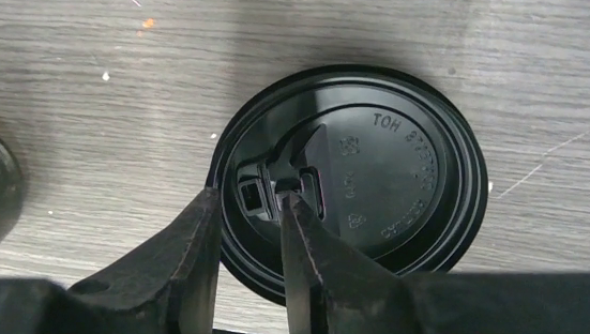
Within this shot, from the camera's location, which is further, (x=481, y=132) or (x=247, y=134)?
(x=481, y=132)

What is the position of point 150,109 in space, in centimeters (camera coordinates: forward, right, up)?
(18.6, -6.0, 2.4)

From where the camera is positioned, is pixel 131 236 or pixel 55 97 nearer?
pixel 55 97

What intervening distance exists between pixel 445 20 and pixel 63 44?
0.14 m

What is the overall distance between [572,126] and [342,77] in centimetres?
9.2

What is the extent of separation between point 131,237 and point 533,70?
181 millimetres

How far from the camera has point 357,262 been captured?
0.09 metres

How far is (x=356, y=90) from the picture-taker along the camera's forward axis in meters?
0.15

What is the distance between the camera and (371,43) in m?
0.17

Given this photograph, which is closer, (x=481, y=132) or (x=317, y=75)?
(x=317, y=75)

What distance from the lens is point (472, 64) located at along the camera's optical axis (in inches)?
6.65

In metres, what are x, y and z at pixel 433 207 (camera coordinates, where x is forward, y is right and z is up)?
(0.172, 0.049, -0.014)

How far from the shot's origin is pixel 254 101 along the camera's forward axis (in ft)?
0.50

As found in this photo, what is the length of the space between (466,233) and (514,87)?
0.06m

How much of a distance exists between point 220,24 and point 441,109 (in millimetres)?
84

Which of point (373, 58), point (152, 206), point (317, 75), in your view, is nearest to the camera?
point (317, 75)

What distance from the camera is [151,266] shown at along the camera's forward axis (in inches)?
3.34

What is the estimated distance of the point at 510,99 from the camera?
6.83 inches

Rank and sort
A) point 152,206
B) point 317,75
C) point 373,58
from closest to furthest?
1. point 317,75
2. point 373,58
3. point 152,206

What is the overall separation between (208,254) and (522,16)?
0.430 ft

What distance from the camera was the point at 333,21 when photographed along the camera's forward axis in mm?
165

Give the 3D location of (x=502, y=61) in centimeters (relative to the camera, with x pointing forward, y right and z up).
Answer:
(16.8, 7.3, 3.7)

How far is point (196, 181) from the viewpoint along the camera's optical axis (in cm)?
19.9
